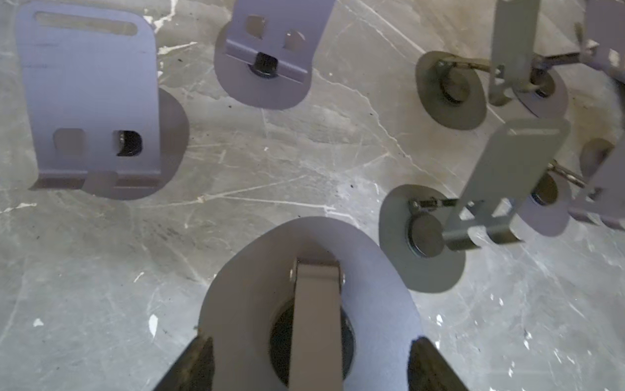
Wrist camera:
Q1. i need the depth for point 88,25
A1. 5.9 inches.

Q2. Estimate the distance from the camera to point 244,77.
A2. 10.3 inches.

Q3. From this vantage point, how far off is point 285,135?
A3. 10.3 inches.

Q4. Point 38,283 is less than 3 inches from camera, true?
A4. No.

Q5. Checking: how far is point 345,83 from my camera right now?
A5. 11.5 inches.

Q6. checking depth order, point 494,77 or point 20,129 nearer the camera?
A6. Point 20,129.

